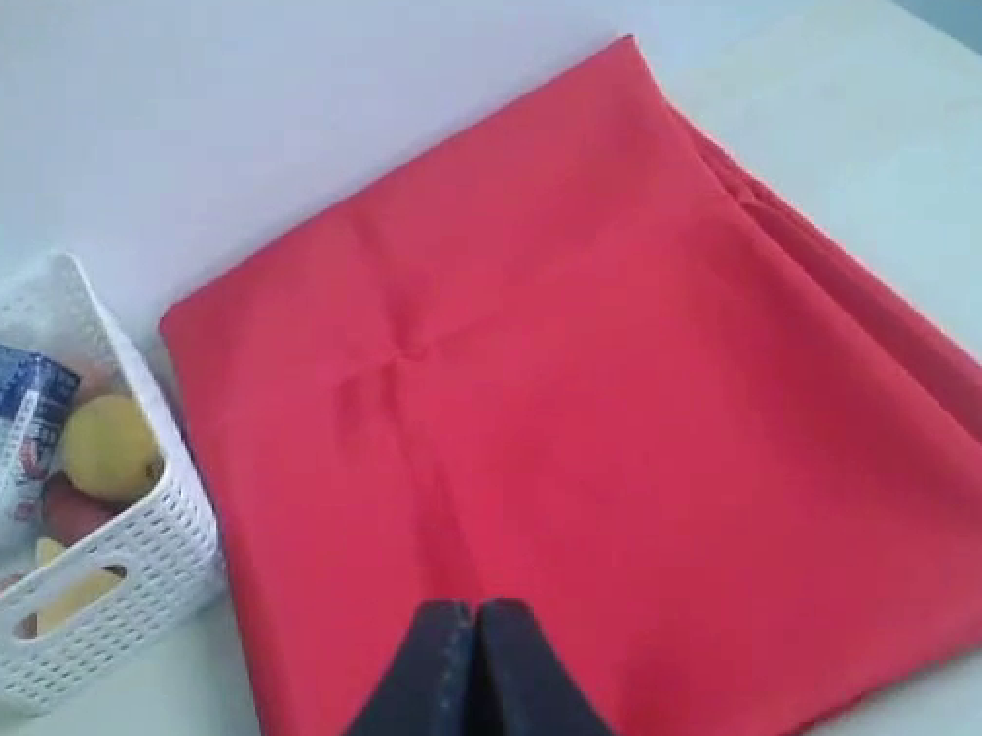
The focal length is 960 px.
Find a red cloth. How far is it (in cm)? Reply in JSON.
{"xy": [628, 404], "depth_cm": 45.9}
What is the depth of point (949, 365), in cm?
40.8
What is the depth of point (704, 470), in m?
0.426
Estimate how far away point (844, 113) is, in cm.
54.7
